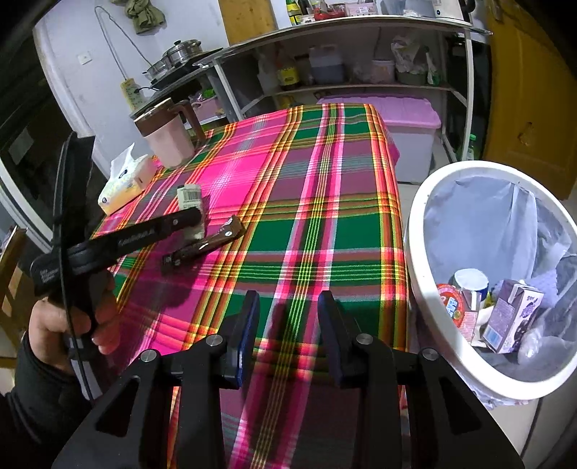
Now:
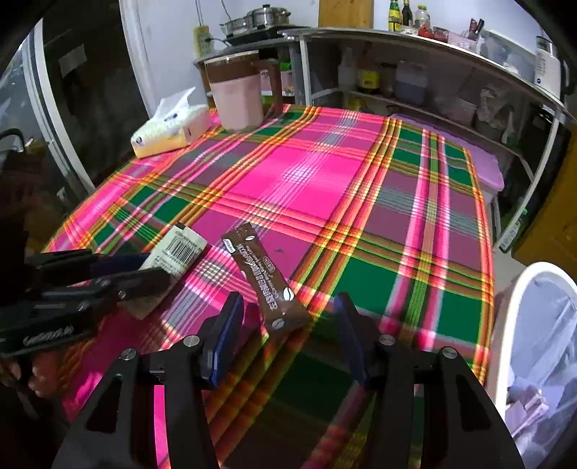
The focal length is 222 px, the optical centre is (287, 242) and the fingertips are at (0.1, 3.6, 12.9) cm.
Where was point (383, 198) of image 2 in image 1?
[284, 173]
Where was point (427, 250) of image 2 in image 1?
[320, 195]
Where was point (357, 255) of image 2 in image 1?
[263, 218]
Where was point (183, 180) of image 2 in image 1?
[145, 217]
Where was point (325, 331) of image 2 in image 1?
[246, 274]
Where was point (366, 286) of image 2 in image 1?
[271, 236]
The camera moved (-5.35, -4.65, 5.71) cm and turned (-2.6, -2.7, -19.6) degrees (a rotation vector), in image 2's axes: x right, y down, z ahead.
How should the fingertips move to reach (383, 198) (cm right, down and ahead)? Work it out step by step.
Match in image 1: (284, 173)
Lens distortion: too large to triangulate
Depth ≈ 19.2 cm
Right of the camera ≈ 9.0 cm
Down from the camera ≈ -4.1 cm
From the fingertips = (right, down, depth) − fingertips = (9.0, -4.1, 19.2) − (0.1, 3.6, 12.9) = (8.9, -7.7, 6.3) cm
Between the fingers? no
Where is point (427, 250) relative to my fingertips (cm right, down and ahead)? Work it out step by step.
Match in image 1: (320, 195)
Lens distortion: too large to triangulate
Depth ≈ 15.0 cm
Right of the camera ≈ 11.0 cm
Down from the camera ≈ 0.6 cm
From the fingertips = (right, down, depth) − fingertips = (11.0, 0.6, 15.0) − (0.1, 3.6, 12.9) = (10.9, -3.0, 2.1) cm
Between the fingers? no
